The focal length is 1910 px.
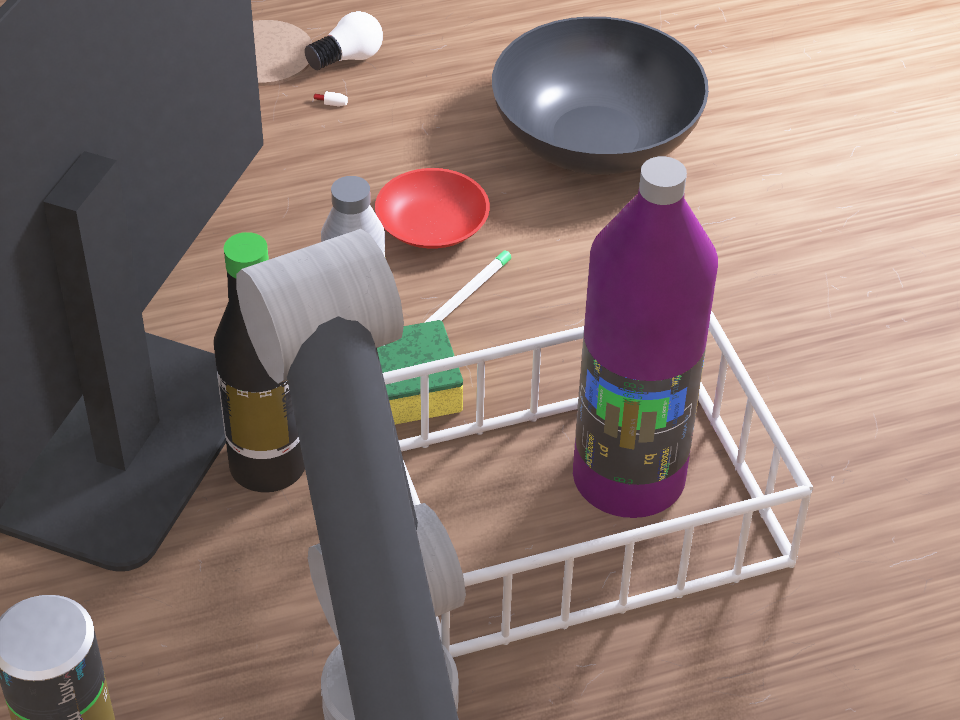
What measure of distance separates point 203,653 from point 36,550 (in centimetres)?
16.1

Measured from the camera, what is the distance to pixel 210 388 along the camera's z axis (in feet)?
4.980

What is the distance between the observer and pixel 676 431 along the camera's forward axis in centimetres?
138.7

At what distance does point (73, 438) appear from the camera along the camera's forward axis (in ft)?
4.857

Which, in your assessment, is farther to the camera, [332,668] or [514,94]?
[514,94]

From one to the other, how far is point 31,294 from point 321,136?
50.5 cm

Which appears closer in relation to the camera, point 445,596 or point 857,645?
point 445,596

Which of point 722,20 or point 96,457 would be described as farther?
point 722,20

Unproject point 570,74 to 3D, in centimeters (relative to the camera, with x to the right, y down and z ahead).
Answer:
(8.4, -26.6, 178.0)

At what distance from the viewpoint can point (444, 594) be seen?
120.3 cm

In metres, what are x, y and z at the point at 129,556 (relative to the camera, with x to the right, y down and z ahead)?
(-0.258, 0.145, 1.404)

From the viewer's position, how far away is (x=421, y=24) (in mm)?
1859

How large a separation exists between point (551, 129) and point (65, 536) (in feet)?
1.988

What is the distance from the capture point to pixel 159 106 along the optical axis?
1.396m

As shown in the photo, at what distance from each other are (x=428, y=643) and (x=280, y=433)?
0.407 metres

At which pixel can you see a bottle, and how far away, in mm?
(252, 391), 1375 mm

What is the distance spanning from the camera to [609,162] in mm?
1647

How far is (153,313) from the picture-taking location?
1.587 meters
